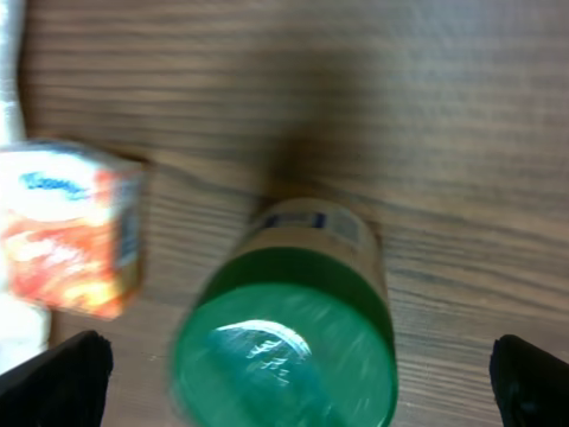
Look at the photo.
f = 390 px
With the orange tissue pack as the reference, the green-capped container seen at (283,359) lies to the right in the picture.
Toward the orange tissue pack, the green-capped container seen at (283,359) must move in the image in this vertical direction: up.
